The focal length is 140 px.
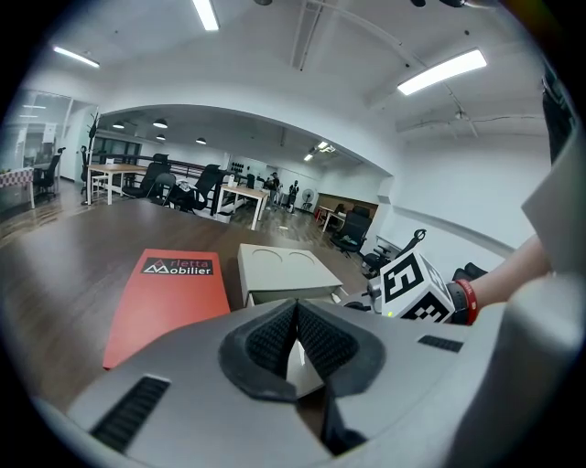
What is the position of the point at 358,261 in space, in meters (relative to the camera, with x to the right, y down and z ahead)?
(1.402, 0.621, 2.765)

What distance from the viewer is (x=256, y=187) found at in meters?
4.46

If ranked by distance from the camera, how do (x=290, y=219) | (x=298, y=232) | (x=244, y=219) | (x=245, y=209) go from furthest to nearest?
(x=290, y=219)
(x=245, y=209)
(x=298, y=232)
(x=244, y=219)

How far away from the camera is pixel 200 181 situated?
1.98 meters

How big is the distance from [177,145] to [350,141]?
19.441 feet

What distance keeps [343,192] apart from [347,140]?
2.69 metres

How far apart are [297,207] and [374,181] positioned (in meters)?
3.12

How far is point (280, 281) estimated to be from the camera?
276mm

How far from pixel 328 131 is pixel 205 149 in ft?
14.61

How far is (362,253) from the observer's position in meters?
3.20

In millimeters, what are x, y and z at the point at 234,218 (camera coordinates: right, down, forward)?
(-1313, -341, 2971)

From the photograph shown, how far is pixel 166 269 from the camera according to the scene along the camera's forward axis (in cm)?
19.6

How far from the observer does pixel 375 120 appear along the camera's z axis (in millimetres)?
2044

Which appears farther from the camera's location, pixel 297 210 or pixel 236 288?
pixel 297 210

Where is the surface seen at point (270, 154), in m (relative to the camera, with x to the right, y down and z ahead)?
(-0.823, -2.913, 4.628)

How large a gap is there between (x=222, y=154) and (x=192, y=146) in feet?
4.13

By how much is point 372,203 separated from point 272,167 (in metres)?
3.74

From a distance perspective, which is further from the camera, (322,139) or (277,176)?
(277,176)

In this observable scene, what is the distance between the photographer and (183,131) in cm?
365.1

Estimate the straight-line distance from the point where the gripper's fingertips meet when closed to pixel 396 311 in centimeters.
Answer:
9.5

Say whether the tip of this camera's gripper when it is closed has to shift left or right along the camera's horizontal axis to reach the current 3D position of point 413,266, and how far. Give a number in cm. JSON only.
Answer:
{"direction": "right", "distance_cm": 12.4}

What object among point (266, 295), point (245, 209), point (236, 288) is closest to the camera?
point (266, 295)

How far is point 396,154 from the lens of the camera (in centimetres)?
231.7

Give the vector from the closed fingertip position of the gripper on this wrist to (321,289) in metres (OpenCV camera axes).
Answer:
(0.058, 0.077, 0.192)

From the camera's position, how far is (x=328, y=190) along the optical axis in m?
5.37

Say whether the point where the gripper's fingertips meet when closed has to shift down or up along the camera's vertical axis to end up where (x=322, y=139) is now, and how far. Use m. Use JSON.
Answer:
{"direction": "up", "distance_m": 1.763}
